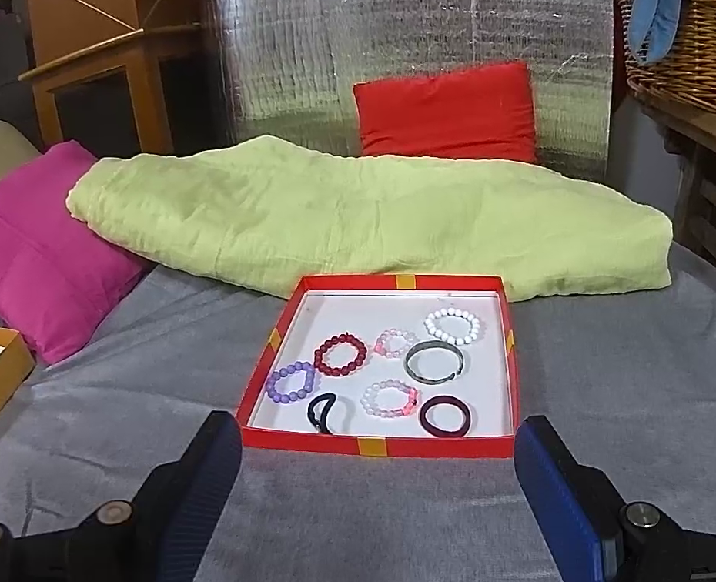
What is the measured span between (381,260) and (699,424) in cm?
43.7

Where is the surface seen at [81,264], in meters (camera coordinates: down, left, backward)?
(-0.041, 0.426, -0.642)

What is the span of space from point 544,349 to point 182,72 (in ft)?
3.480

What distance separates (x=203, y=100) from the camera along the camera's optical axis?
3.785ft

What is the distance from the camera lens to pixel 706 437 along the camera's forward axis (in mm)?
359

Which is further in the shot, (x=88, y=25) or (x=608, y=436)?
(x=88, y=25)

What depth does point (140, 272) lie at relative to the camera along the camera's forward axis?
28.24 inches

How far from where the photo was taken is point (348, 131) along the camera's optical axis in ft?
3.766

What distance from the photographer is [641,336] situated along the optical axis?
0.506m

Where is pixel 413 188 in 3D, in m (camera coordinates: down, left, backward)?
(-0.158, -0.085, -0.721)

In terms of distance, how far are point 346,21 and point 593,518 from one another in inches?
45.11

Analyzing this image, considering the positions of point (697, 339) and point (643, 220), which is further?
point (643, 220)

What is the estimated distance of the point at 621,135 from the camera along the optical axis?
1.011 m

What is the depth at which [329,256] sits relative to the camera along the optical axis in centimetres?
62.5

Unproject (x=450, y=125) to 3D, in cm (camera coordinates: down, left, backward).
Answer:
(-36.9, -20.2, -99.2)

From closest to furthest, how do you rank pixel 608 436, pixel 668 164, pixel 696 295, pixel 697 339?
pixel 608 436, pixel 697 339, pixel 696 295, pixel 668 164

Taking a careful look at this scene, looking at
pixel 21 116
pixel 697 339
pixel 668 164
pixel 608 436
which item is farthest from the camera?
pixel 21 116

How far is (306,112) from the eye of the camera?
1.143m

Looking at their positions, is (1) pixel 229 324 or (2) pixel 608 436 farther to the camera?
(1) pixel 229 324

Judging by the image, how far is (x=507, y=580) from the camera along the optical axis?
288 millimetres

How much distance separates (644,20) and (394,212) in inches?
19.87

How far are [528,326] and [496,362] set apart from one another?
88 millimetres

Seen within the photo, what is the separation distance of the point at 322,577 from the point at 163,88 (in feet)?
3.545
